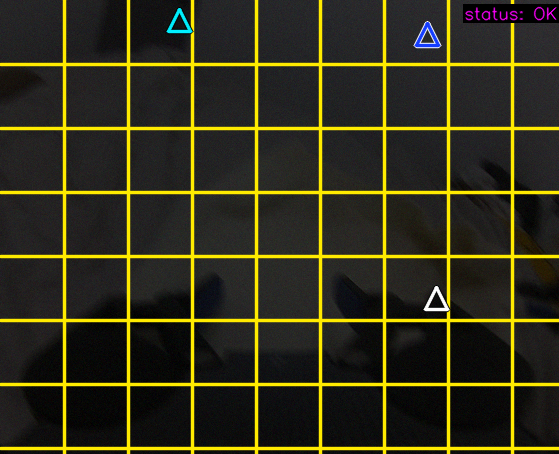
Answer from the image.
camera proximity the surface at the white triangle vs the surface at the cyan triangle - the surface at the white triangle
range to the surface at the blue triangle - 73.6 centimeters
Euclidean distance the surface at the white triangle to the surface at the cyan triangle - 160.5 centimeters
